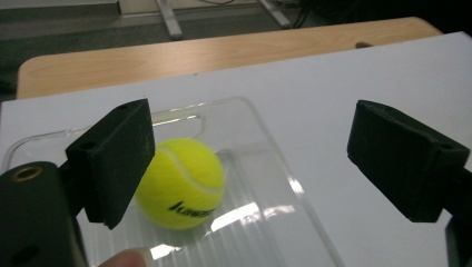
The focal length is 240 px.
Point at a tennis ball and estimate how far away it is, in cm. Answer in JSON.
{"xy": [180, 187], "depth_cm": 15.8}
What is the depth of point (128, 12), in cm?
154.2
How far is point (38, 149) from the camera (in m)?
0.156
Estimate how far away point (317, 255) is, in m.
0.204
